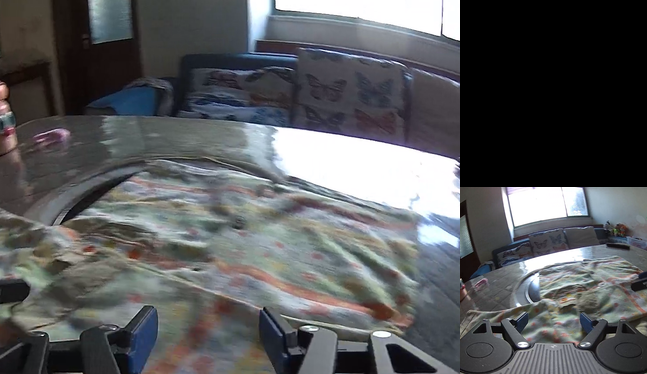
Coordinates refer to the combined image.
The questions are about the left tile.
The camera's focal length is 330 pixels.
The distance between the lens and the garment at [243, 246] is 274 millimeters.
The surface at [145, 212] has a depth from the camera of 329 millimeters.
Comparing the surface at [384, 62] and the surface at [36, 117], the more distant object is the surface at [36, 117].
Judging by eye, the surface at [63, 249] is 253 millimeters from the camera.
Comparing the surface at [228, 315] with the surface at [295, 49], the object at greater depth is the surface at [295, 49].
Measured from the camera, the surface at [456, 269] is 247 millimeters away.
